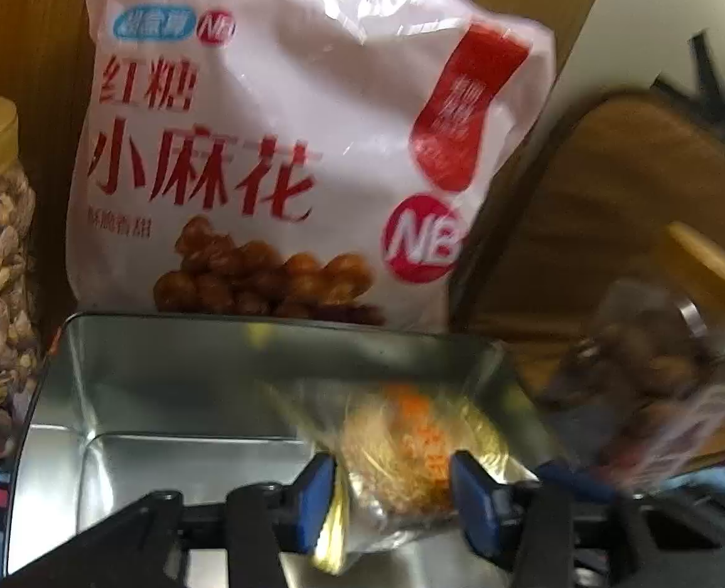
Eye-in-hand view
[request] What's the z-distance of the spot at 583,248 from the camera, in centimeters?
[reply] 31.1 centimeters
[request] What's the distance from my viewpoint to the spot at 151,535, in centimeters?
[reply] 7.3 centimeters
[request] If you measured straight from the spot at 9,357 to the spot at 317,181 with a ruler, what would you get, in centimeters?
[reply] 15.1 centimeters
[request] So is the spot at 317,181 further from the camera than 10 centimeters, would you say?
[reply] yes
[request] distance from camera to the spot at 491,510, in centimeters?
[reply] 9.6 centimeters
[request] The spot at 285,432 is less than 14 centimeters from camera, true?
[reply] no
